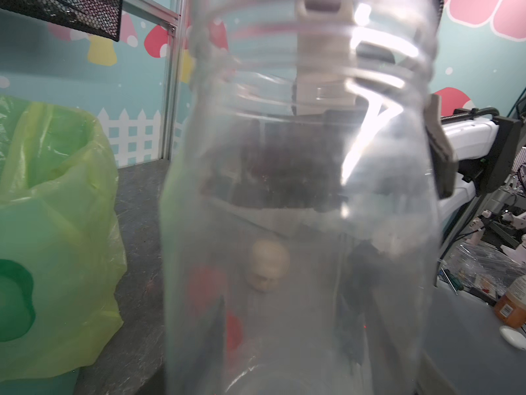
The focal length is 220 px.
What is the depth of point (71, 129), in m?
0.229
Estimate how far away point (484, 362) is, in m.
0.470
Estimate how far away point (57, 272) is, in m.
0.142
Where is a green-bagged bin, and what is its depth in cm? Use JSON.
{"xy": [49, 252], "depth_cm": 13.4}
